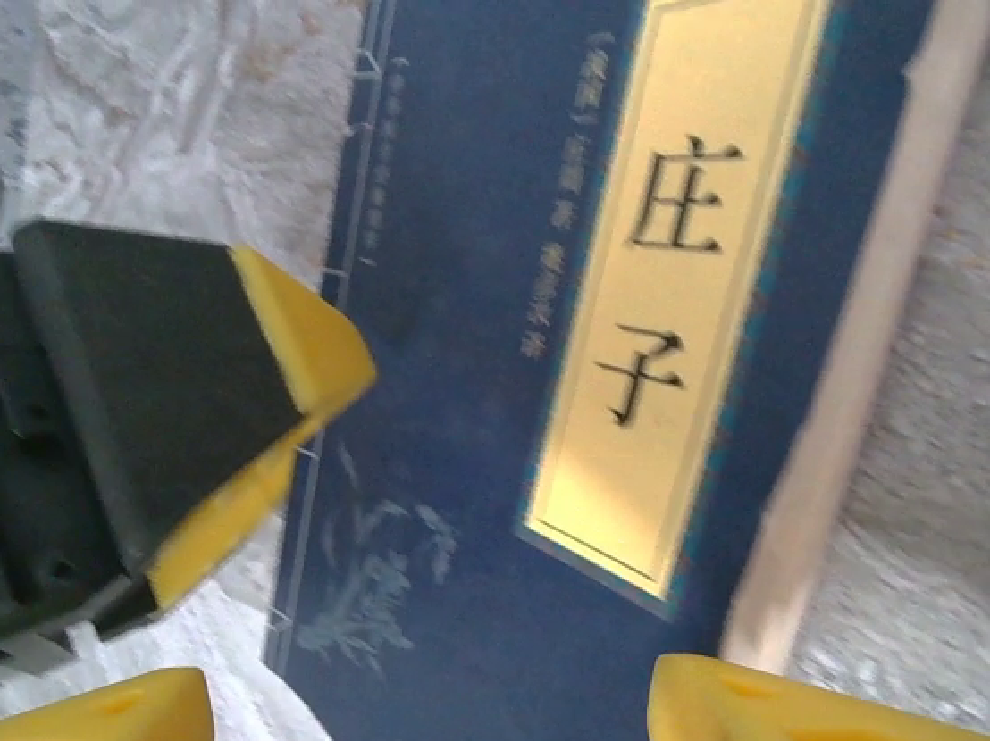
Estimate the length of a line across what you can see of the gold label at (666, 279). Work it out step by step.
Physical size ~ 3.1 cm
Edge pixels: (588, 259), (749, 301)
Apparent size = sqrt((749 - 588)**2 + (301 - 259)**2) = 166 px
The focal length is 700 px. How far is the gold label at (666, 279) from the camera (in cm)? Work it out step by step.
Depth = focal length * physical size / apparent size = 700 * 3.1 / 166 = 13.1 cm
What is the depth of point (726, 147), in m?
0.12
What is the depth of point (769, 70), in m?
0.11
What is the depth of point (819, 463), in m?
0.11
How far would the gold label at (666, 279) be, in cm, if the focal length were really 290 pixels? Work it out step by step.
Depth = focal length * physical size / apparent size = 290 * 3.1 / 166 = 5.4 cm
